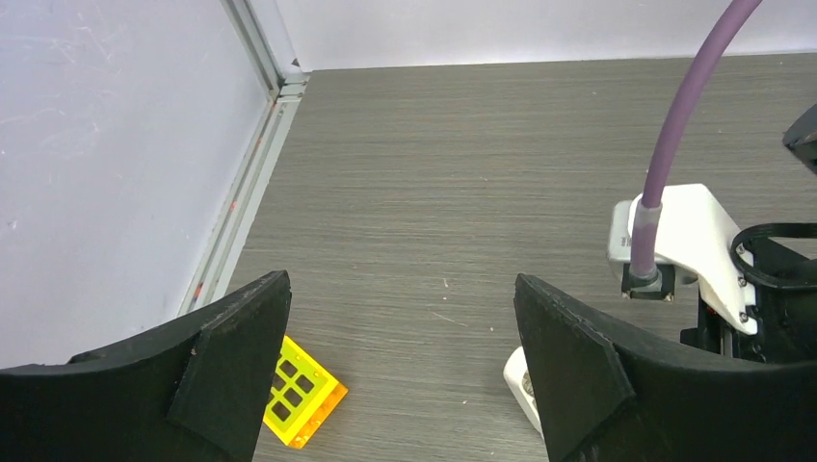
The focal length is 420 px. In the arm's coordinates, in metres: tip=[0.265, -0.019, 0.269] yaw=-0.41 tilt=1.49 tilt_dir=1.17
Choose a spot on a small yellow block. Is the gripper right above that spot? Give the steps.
Small yellow block: at (307, 392)
Spot straight below the gripper: (441, 425)
Error right in the image ≈ -0.110 m
Error up in the image ≈ 0.023 m
Image right, in the arm's axes = (cos(yaw), sin(yaw)) = (cos(-0.41), sin(-0.41)) = (0.917, -0.399)
Image up, in the arm's axes = (-sin(yaw), cos(yaw)) = (0.399, 0.917)
Move = error right × image right + error up × image up = -0.110 × (0.917, -0.399) + 0.023 × (0.399, 0.917) = (-0.092, 0.065) m
New position = tip + move = (0.265, -0.019) + (-0.092, 0.065) = (0.173, 0.046) m
Length of the move = √((-0.092)² + 0.065²) = 0.113 m
Lined up (within 0.02 m)? 0.113 ≥ 0.02, so no
